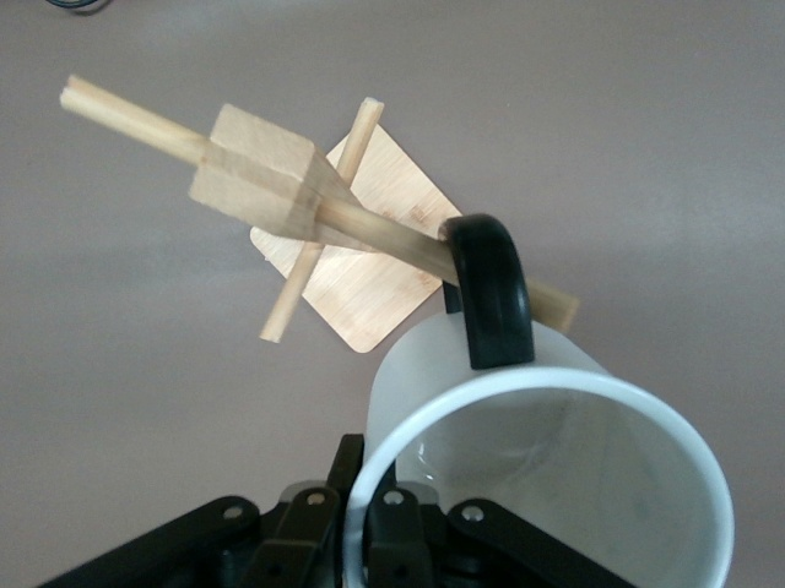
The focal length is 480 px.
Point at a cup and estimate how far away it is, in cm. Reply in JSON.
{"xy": [552, 437], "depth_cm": 18.7}
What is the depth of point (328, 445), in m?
0.47
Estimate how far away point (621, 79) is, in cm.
43.8
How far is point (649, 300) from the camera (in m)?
0.45
